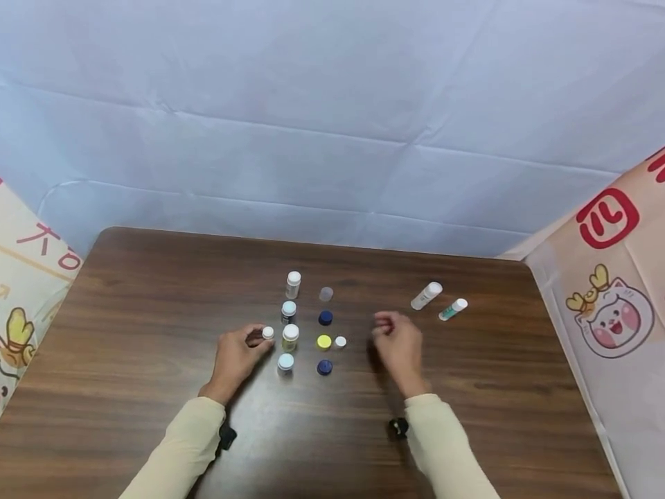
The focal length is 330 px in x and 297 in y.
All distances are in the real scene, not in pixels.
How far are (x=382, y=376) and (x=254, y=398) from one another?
23.4 centimetres

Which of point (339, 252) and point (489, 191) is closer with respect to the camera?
point (489, 191)

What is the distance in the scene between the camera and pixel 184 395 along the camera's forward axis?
1.812ft

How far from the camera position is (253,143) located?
490 mm

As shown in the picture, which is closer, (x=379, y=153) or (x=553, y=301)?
(x=379, y=153)

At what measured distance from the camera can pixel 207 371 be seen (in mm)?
576

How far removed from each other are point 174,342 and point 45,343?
0.778ft

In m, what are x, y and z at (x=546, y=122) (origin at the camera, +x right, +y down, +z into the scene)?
(0.286, -0.190, 0.474)

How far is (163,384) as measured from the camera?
1.834 feet

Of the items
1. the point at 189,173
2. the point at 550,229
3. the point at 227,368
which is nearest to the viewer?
the point at 227,368

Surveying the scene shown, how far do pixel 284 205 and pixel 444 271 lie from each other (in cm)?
42.0

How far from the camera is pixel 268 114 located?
1.457ft

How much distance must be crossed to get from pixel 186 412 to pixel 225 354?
10.1 centimetres

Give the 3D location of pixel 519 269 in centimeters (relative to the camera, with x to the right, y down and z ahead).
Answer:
(43.7, 5.2, 82.3)

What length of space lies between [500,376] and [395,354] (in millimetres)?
286

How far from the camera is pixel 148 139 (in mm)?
487

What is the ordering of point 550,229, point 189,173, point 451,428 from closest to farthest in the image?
point 451,428, point 189,173, point 550,229

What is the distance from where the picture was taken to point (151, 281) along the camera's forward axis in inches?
26.99

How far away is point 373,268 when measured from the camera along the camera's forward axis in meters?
0.79

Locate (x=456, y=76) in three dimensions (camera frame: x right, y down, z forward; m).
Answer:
(0.147, -0.229, 0.410)

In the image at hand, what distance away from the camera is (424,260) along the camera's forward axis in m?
0.83

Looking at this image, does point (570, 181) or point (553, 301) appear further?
point (553, 301)

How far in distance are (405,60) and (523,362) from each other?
25.43 inches
